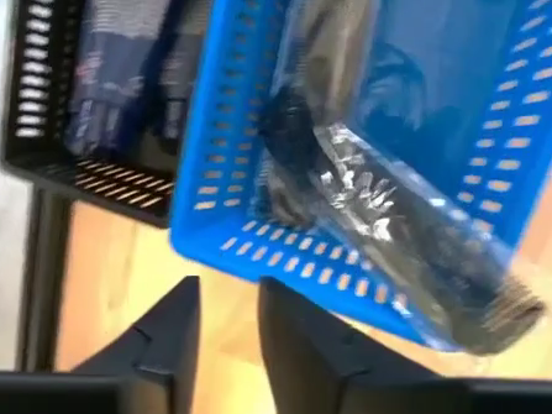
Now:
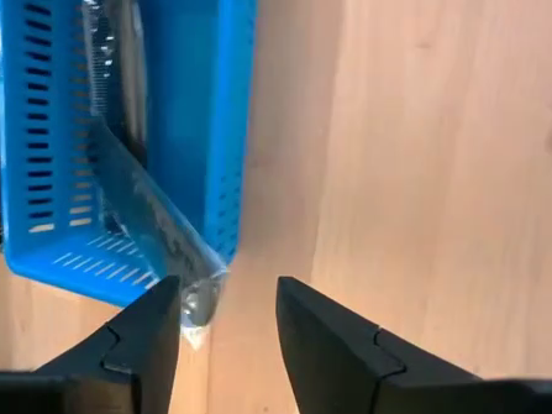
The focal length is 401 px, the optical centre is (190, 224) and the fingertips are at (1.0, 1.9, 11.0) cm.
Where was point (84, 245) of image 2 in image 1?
[242, 230]
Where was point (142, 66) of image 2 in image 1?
[368, 31]
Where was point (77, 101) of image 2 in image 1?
[262, 64]
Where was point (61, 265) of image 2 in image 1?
[234, 252]
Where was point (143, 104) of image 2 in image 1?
[360, 70]
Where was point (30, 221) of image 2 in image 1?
[198, 196]
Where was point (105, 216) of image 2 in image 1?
[261, 200]
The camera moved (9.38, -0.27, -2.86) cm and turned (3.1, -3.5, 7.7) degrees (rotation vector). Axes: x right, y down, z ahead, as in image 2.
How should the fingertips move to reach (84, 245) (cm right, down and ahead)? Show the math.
In image 1: (242, 230)
Lens distortion: small
Corrected for the turn = (242, 230) rotated by (-3.1, 3.5, -7.7) degrees = (269, 243)
Shift in x = 269 - 84 = 185 px
Pixels from centre = 269 - 190 = 79 px
Depth = (focal length * move right - pixels from centre * move ahead) / shift = (401 * 9.38 - 79 * (-2.86)) / 185 = (3761.38 - (-225.94)) / 185 = 3987.32 / 185 = 21.6 cm
Right of the camera = (x - centre x) * depth / focal length = (84 - 190) * 21.6 / 401 = -5.7 cm
Down from the camera = (y - centre y) * depth / focal length = (245 - 224) * 21.6 / 401 = 1.1 cm
From the fingertips = (right, down, depth) - fingertips = (-5.7, 1.1, 21.6) - (1.0, 1.9, 11.0) = (-6.7, -0.8, 10.6) cm
Would the fingertips close on that exact spot? no
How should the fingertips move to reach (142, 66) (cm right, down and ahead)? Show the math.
In image 1: (368, 31)
Lens distortion: small
Corrected for the turn = (368, 31) rotated by (-3.1, 3.5, -7.7) degrees = (367, 29)
Shift in x = 367 - 142 = 225 px
Pixels from centre = 367 - 190 = 177 px
Depth = (focal length * move right - pixels from centre * move ahead) / shift = (401 * 9.38 - 177 * (-2.86)) / 225 = (3761.38 - (-506.22)) / 225 = 4267.6 / 225 = 19.0 cm
Right of the camera = (x - centre x) * depth / focal length = (142 - 190) * 19.0 / 401 = -2.3 cm
Down from the camera = (y - centre y) * depth / focal length = (66 - 224) * 19.0 / 401 = -7.5 cm
From the fingertips = (right, down, depth) - fingertips = (-2.3, -7.5, 19.0) - (1.0, 1.9, 11.0) = (-3.3, -9.4, 8.0) cm
Would the fingertips close on that exact spot? no
